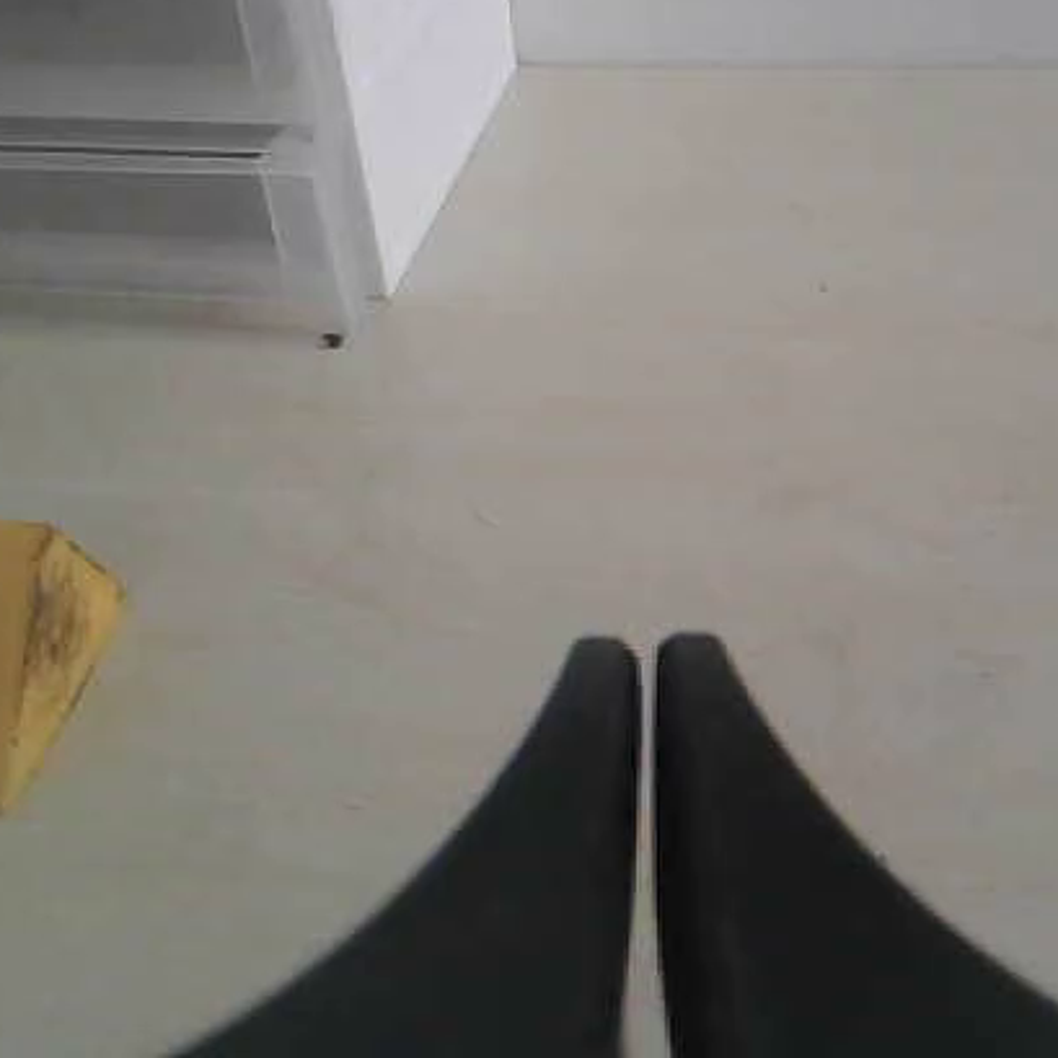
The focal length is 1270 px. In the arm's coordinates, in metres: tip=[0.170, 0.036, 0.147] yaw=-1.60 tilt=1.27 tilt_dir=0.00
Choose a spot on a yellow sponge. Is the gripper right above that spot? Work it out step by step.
Yellow sponge: pixel (1, 660)
Where the gripper would land: below the picture
Error right in the picture ~ -0.170 m
Error up in the picture ~ 0.135 m
Picture right, in the arm's axes = (cos(yaw), sin(yaw)) = (cos(-1.60), sin(-1.60)) = (-0.029, -1.000)
Picture up, in the arm's axes = (-sin(yaw), cos(yaw)) = (1.000, -0.029)
Move = error right * picture right + error up * picture up = -0.170 * (-0.029, -1.000) + 0.135 * (1.000, -0.029) = (0.140, 0.166) m
Goal = tip + move = (0.170, 0.036) + (0.140, 0.166) = (0.310, 0.202) m
Length of the move = sqrt(0.140**2 + 0.166**2) = 0.217 m
Lined up (within 0.02 m)? 0.217 >= 0.02, so no
